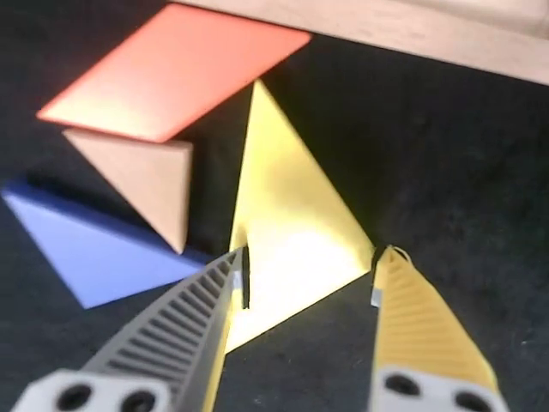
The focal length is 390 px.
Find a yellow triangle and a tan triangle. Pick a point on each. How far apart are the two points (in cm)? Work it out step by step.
Yellow triangle: pixel (292, 215), depth ≈ 12.3 cm
Tan triangle: pixel (141, 177), depth ≈ 11.9 cm
Difference across the image ≈ 4.8 cm
Depth difference = 12.3 - 11.9 = 0.4 cm
Straight-line distance = √(difference across the image² + depth difference²) = √(4.8² + 0.4²) = 4.8 cm
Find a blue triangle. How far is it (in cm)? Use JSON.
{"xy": [87, 249], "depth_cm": 12.9}
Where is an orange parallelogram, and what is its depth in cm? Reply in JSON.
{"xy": [171, 74], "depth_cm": 10.7}
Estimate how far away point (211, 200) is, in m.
0.126
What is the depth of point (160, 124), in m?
0.113
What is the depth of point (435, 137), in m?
0.114
